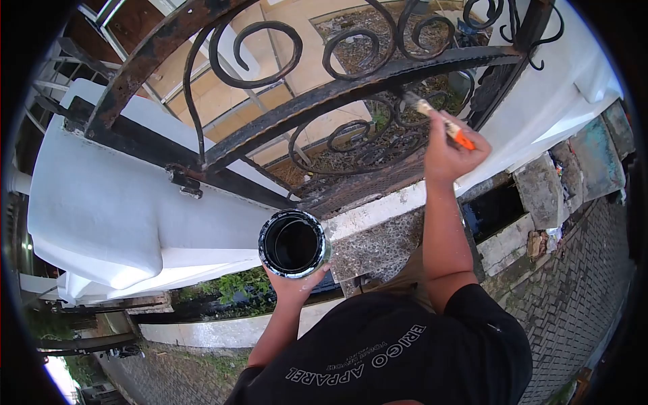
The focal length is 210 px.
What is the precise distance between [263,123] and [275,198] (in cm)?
36.3

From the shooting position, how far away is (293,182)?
3.941 feet

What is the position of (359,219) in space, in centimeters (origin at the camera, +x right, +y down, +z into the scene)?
(20.0, 4.6, 117.1)

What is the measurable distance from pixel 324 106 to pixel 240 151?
0.164 metres

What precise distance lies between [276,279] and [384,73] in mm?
389

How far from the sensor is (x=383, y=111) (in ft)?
3.891

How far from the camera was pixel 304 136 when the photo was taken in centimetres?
123.0

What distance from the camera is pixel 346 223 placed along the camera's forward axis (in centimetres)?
118.7

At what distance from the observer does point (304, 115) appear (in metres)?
0.311

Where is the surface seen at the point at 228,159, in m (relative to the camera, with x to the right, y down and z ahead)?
(-0.170, -0.092, 0.335)

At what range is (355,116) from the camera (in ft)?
3.883

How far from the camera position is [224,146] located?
325 mm

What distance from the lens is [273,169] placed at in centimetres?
130.5

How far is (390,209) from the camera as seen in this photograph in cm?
114.3

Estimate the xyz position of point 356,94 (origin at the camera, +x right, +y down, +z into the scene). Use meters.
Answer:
(0.053, -0.192, 0.302)

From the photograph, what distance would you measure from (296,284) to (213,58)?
0.343m
